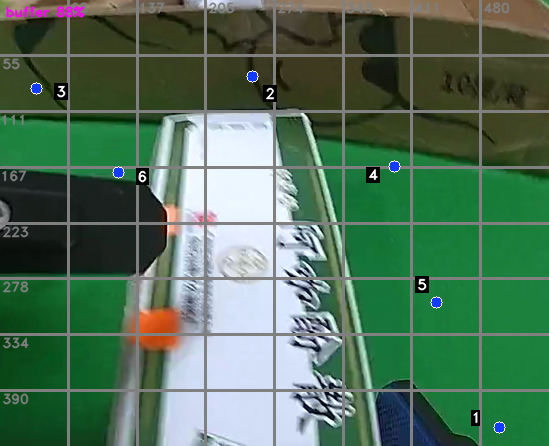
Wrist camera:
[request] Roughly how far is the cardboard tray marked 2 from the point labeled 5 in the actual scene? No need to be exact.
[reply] roughly 13 cm
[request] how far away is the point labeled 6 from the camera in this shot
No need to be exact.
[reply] roughly 22 cm
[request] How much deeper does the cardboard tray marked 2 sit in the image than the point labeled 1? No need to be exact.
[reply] roughly 9 cm
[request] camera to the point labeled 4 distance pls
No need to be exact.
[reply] roughly 23 cm
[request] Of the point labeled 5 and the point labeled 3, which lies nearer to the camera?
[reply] the point labeled 5
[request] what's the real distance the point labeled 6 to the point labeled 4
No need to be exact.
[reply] roughly 13 cm
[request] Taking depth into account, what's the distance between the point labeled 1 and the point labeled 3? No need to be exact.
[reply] roughly 27 cm
